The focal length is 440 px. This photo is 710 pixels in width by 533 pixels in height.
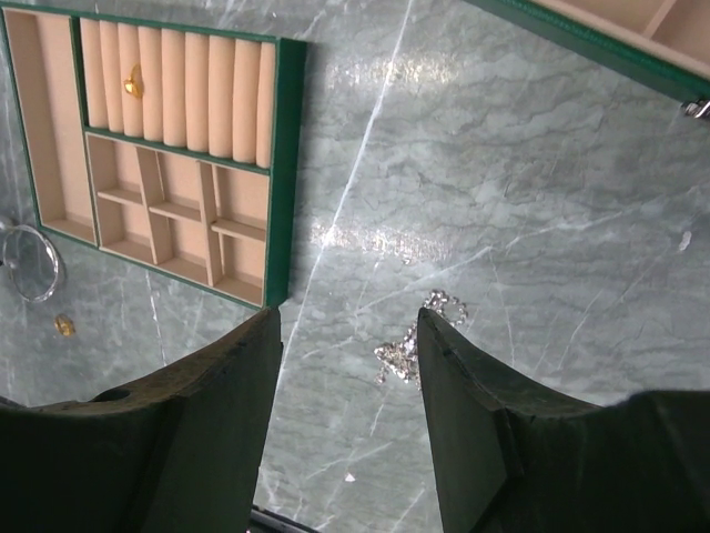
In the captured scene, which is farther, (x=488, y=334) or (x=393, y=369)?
(x=393, y=369)

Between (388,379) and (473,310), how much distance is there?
76 millimetres

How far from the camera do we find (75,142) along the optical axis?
314 millimetres

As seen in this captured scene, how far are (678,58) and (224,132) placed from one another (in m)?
0.21

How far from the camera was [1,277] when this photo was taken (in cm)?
42.9

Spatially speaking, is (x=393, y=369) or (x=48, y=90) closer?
(x=393, y=369)

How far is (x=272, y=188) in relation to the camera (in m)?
0.24

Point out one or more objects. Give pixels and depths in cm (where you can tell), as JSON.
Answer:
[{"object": "tray", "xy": [291, 167], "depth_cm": 24.8}, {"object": "chain", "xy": [413, 350]}]

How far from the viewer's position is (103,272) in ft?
1.18

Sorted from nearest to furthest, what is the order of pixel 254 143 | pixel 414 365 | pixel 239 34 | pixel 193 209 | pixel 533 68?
pixel 533 68, pixel 239 34, pixel 254 143, pixel 414 365, pixel 193 209

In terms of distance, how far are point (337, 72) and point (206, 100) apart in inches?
2.99

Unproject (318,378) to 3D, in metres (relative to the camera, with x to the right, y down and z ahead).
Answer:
(-0.031, 0.079, 0.301)

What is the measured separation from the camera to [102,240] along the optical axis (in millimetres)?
311

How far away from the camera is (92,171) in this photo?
0.29 metres

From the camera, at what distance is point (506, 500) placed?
6.2 cm

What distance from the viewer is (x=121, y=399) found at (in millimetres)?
73

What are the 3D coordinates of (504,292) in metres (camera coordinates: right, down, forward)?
(0.074, 0.015, 0.229)

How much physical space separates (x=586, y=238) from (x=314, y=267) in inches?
5.99
